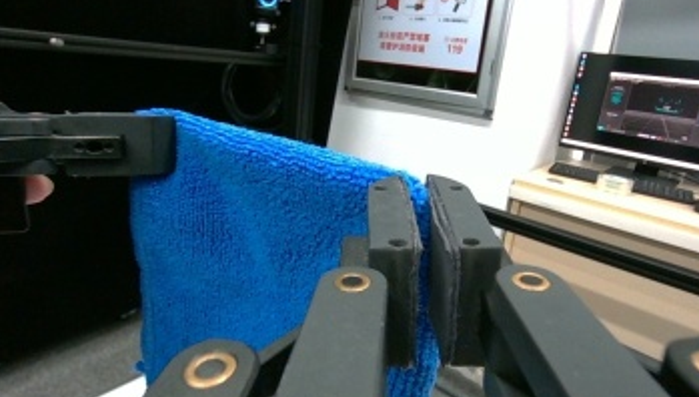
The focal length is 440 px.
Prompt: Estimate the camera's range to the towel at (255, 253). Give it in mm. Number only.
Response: 171

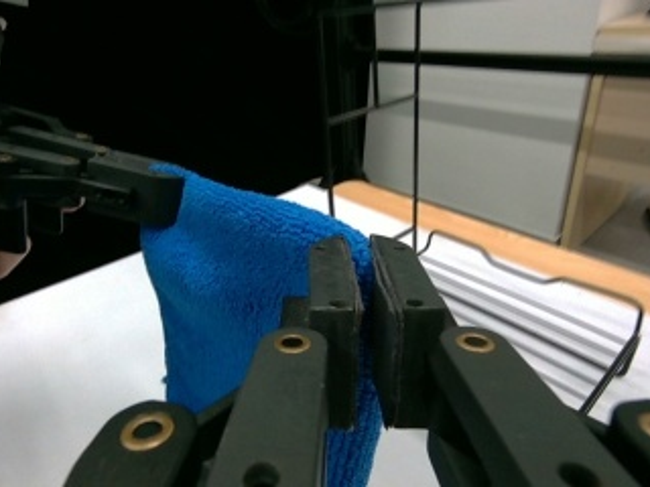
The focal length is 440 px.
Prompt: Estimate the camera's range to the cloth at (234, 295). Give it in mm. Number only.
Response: 160

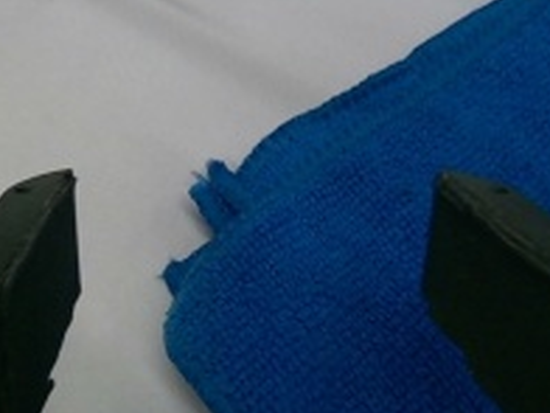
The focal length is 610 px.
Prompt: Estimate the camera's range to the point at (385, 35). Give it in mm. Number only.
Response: 177

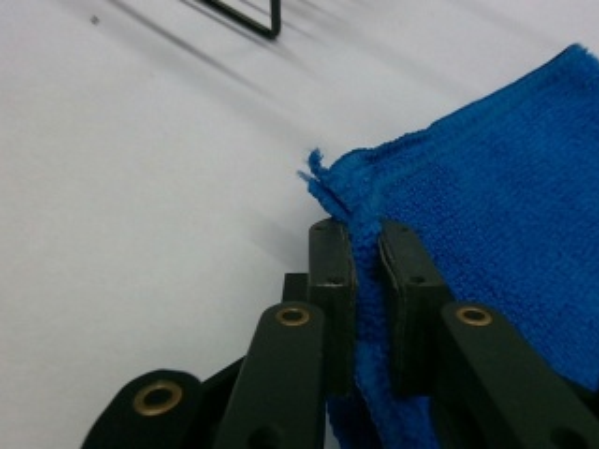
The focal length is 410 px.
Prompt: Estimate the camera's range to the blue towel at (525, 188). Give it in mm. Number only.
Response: 120

